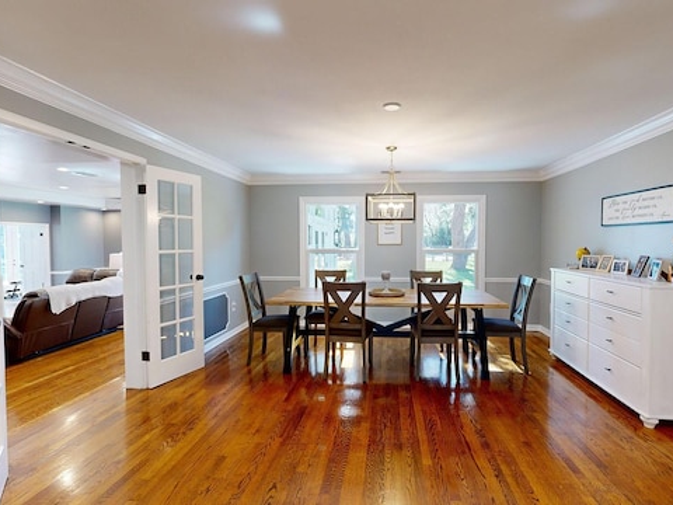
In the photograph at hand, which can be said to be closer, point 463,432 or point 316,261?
point 463,432

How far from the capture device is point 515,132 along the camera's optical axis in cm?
331

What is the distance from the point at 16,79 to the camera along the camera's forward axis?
237 centimetres

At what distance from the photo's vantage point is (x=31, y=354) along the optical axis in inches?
177

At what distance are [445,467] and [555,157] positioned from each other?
3788 millimetres

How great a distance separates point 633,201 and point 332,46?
312 centimetres

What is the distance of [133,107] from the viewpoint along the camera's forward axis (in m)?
2.96

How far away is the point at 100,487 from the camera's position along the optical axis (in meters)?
2.16

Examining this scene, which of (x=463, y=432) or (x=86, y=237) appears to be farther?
(x=86, y=237)

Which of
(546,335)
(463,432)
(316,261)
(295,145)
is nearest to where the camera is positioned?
(463,432)

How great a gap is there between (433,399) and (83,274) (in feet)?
22.5

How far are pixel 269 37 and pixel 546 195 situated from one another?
4.62 metres

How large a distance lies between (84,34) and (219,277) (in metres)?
3.36

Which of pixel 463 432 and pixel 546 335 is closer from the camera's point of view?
pixel 463 432

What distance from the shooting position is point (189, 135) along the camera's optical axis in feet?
12.1

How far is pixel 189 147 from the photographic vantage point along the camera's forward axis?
4152mm

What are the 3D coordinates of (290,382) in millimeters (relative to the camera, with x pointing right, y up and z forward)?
(-417, -1227, 3575)

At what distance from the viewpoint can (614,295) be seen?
9.50ft

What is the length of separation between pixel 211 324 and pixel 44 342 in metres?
1.83

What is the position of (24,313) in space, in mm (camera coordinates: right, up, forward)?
(-3321, -653, 4261)

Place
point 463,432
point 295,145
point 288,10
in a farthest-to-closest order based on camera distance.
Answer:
point 295,145 → point 463,432 → point 288,10

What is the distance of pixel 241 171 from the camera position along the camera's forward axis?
5.47 metres

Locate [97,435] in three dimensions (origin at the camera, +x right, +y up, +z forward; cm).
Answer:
(-165, -127, 273)
